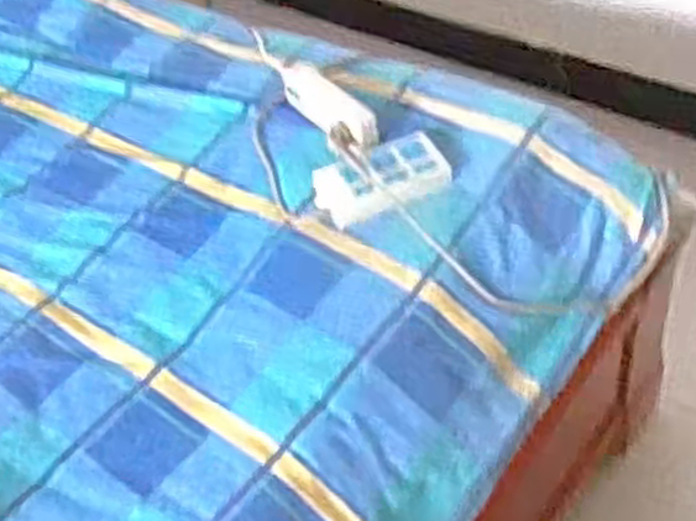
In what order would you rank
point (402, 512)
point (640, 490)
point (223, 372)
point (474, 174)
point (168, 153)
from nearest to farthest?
point (402, 512)
point (223, 372)
point (474, 174)
point (168, 153)
point (640, 490)

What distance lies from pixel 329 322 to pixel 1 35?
35.09 inches

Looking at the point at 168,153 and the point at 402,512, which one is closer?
the point at 402,512

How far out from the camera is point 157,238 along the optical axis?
112.0 centimetres

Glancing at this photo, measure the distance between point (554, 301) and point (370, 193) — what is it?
24.2cm

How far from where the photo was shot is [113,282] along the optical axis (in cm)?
108.9

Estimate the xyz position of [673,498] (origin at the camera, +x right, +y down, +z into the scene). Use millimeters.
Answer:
(482, 353, 1373)

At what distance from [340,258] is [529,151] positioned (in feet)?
0.873

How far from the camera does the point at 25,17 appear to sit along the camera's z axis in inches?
60.22

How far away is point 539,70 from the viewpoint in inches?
76.18

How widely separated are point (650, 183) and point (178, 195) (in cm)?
57.8

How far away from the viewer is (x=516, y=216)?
1.054 meters

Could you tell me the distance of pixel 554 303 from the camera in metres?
1.040

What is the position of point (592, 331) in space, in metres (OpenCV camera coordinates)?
(0.277, 0.081, 1.047)

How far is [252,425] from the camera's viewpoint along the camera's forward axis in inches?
36.92

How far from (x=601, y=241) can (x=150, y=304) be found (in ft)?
1.721

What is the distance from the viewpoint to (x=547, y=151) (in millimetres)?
1109

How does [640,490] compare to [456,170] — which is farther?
[640,490]

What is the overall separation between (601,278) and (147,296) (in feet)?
1.709

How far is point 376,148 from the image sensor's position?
1.118 metres

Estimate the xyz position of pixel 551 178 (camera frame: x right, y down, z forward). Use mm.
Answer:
(239, -96, 1081)

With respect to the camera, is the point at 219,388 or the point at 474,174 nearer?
the point at 219,388

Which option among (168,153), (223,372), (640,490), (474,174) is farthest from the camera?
(640,490)
